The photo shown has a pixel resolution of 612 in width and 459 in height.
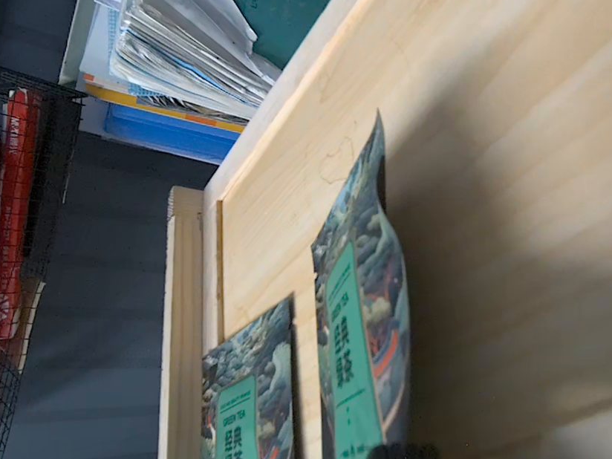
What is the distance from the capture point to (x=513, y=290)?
103 mm

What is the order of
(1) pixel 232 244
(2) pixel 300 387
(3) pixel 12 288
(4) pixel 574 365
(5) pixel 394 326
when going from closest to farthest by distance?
(4) pixel 574 365, (5) pixel 394 326, (2) pixel 300 387, (1) pixel 232 244, (3) pixel 12 288

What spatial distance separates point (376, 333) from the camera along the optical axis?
117mm

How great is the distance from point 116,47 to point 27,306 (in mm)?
279

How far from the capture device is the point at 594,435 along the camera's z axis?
83 millimetres

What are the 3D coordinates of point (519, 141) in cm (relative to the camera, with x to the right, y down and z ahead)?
(4.9, -1.9, 10.6)

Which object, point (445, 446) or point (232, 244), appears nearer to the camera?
point (445, 446)

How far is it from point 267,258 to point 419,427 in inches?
4.34

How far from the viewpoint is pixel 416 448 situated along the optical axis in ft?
0.30

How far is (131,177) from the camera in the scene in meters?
0.69

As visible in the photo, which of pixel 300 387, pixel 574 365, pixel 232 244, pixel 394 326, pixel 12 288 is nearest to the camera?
pixel 574 365

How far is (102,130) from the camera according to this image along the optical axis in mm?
585

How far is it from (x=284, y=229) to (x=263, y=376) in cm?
5.2

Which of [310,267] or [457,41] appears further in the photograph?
[310,267]

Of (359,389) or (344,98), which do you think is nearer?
(359,389)

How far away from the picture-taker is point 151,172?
69.6 centimetres

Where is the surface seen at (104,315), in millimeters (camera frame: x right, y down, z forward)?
(-234, 94, 683)

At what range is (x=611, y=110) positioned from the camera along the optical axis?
0.09 meters

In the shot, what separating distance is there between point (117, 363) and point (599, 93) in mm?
687

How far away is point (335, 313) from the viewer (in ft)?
0.47

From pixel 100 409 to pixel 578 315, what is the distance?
0.69 metres

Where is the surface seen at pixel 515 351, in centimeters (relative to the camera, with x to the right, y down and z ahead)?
(4.4, 2.4, 10.1)

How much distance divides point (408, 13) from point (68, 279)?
0.60 metres
